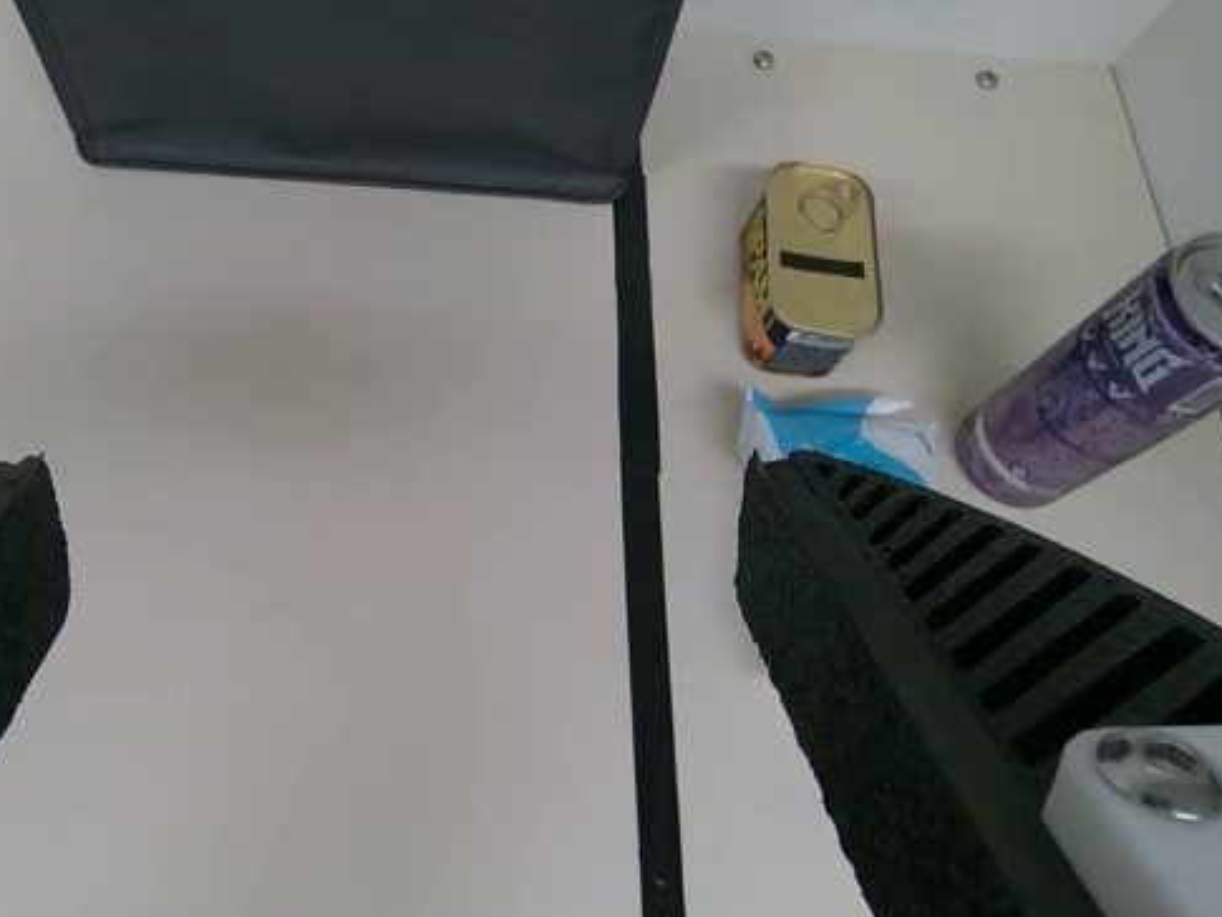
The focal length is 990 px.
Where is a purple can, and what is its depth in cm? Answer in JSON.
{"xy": [1122, 379], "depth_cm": 38.1}
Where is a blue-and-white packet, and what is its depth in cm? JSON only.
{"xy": [850, 432], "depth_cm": 43.8}
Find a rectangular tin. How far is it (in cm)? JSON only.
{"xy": [820, 268], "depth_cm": 47.3}
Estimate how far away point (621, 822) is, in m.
0.405
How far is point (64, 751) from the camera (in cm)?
40.1
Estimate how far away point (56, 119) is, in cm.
53.6
